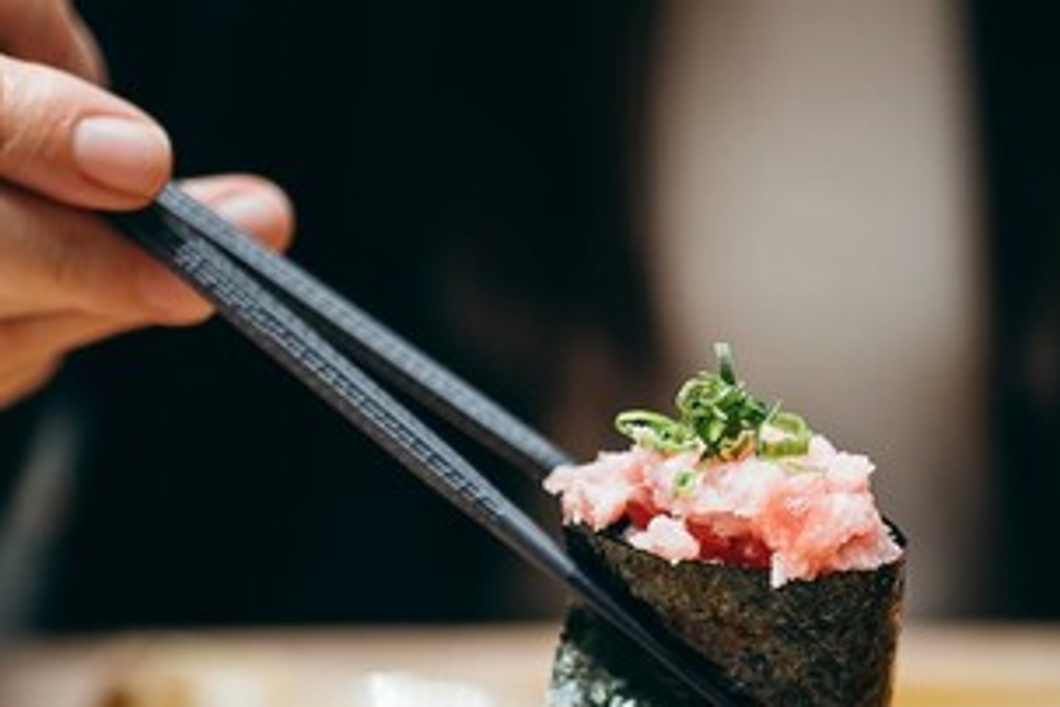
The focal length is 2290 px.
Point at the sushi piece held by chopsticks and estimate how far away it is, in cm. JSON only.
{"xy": [736, 575], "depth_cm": 29.9}
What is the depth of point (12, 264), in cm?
32.3
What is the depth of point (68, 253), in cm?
32.4
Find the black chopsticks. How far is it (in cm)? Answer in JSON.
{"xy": [278, 306], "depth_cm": 31.4}
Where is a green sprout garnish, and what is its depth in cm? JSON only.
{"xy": [718, 418], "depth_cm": 30.4}
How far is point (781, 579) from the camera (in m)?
0.296
